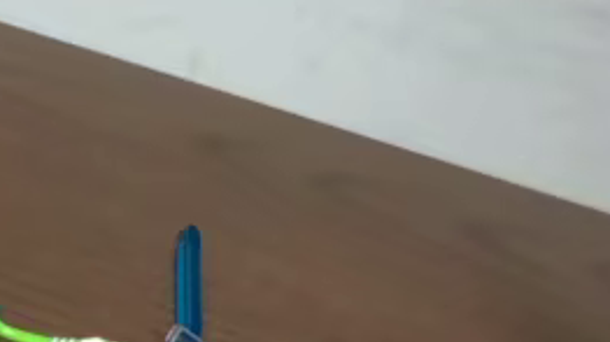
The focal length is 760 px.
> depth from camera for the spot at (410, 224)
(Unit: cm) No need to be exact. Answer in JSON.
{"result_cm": 53}
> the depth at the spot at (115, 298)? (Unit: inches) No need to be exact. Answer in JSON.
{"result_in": 14}
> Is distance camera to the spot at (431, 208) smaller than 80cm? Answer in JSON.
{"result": true}
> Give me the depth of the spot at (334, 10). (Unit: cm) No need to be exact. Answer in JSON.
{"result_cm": 59}
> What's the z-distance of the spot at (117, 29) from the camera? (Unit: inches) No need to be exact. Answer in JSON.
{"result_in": 23}
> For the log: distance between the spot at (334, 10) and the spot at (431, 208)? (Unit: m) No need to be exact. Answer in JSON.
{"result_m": 0.16}
